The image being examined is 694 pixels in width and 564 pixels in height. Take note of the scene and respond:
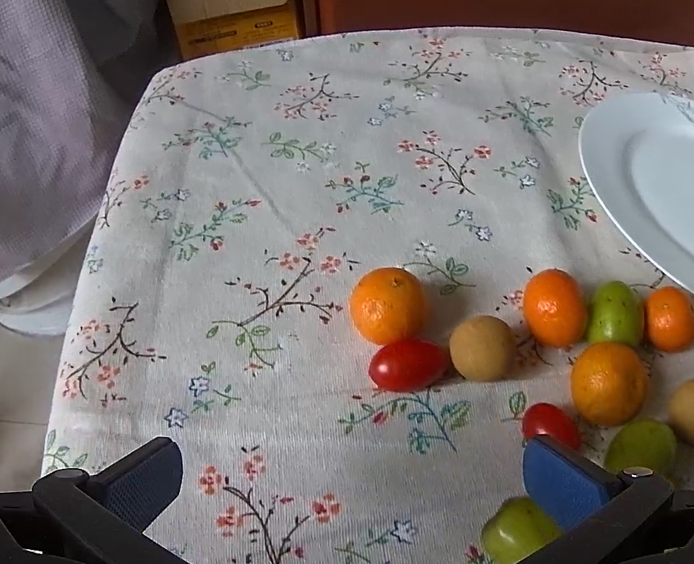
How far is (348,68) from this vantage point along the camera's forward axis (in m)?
0.361

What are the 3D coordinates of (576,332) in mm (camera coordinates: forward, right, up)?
(203, 95, -20)

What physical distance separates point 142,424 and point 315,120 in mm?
216

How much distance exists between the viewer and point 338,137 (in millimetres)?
314

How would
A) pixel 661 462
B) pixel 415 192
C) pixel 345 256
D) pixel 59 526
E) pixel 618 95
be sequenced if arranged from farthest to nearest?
pixel 618 95, pixel 415 192, pixel 345 256, pixel 661 462, pixel 59 526

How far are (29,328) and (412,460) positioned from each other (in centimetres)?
62.4

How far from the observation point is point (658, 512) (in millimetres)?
75

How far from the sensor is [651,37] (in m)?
0.372

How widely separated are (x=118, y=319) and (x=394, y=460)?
14.3 cm

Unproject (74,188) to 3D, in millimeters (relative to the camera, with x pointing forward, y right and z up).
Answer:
(494, -285, 101)

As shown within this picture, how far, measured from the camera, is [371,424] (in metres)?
0.198

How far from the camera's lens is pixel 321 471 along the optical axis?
18.8cm

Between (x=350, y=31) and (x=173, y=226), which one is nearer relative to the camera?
(x=173, y=226)

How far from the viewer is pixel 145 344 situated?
0.226m

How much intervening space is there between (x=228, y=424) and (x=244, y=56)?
0.948 feet

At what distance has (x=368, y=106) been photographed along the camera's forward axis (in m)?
0.334

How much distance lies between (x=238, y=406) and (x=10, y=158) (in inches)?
16.28

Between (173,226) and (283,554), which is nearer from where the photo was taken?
(283,554)

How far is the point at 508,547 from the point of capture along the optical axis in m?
0.149

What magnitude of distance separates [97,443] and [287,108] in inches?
9.46

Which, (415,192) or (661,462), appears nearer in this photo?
(661,462)

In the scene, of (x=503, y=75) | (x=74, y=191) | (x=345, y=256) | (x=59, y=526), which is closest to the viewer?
(x=59, y=526)

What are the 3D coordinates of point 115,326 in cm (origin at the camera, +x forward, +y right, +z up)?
(23.0, -10.9, -2.0)
